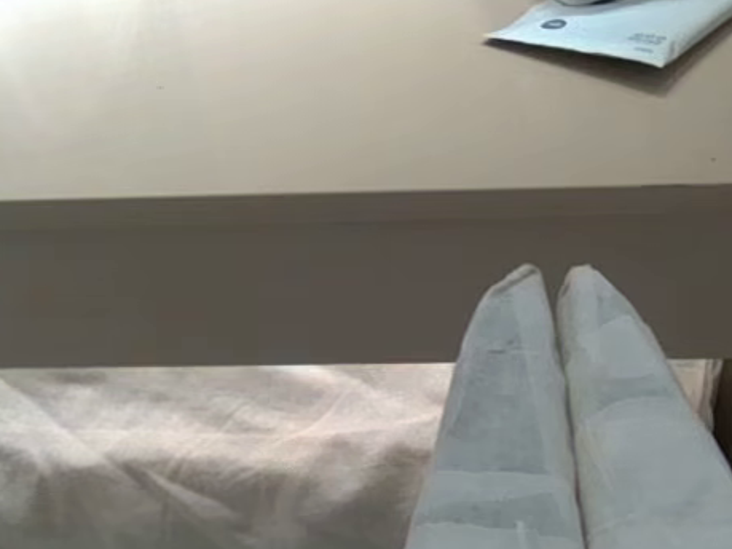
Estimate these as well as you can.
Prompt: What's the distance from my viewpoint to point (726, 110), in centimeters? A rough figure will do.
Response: 45 cm

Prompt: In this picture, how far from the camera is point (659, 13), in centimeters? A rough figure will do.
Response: 51 cm

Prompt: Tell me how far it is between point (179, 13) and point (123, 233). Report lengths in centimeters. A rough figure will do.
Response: 18 cm

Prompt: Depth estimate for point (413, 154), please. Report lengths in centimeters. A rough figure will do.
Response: 45 cm

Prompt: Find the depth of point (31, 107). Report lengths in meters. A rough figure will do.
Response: 0.51 m

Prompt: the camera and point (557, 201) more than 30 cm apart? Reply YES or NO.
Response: YES

